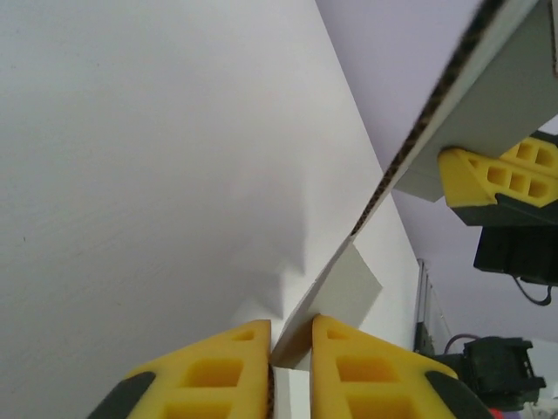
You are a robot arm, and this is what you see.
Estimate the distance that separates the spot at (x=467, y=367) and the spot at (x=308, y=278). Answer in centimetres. 28.6 cm
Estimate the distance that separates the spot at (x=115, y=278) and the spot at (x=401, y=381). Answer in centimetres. 14.2 cm
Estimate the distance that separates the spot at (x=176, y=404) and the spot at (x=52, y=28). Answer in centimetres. 19.6 cm
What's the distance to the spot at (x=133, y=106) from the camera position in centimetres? 20.3 cm
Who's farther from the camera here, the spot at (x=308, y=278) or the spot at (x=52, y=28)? the spot at (x=308, y=278)
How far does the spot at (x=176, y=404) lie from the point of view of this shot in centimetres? 5.5 cm
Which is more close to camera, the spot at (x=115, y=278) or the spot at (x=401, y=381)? the spot at (x=401, y=381)
